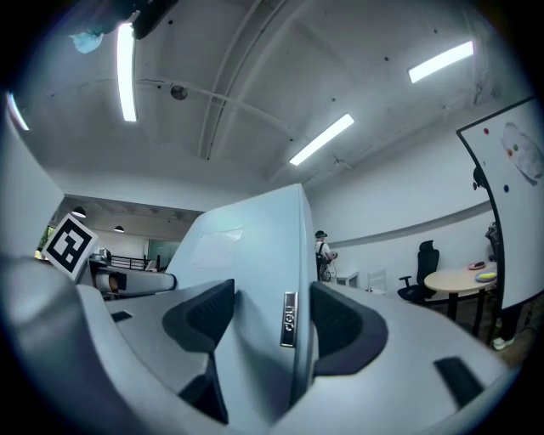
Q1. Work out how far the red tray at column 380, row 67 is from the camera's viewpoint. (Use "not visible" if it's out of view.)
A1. not visible

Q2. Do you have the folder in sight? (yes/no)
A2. yes

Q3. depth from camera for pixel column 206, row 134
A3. The image puts pixel column 206, row 134 at a depth of 2.16 metres.

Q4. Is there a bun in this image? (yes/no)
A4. no

